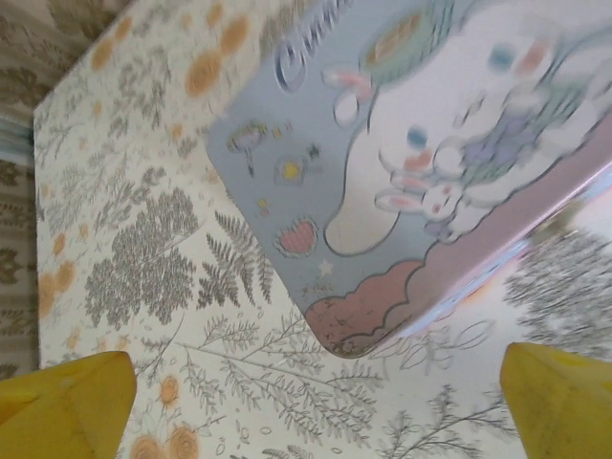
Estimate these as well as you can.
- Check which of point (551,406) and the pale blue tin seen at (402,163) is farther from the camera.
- The pale blue tin seen at (402,163) is more distant.
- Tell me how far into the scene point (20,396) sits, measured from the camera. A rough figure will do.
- Maybe 7 centimetres.
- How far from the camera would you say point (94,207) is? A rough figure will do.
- I'd say 36 centimetres.
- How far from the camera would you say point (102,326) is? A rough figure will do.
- Somewhere near 32 centimetres.
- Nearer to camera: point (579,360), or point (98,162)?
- The nearer one is point (579,360).
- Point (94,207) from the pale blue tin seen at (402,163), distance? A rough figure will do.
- 34 centimetres or so.
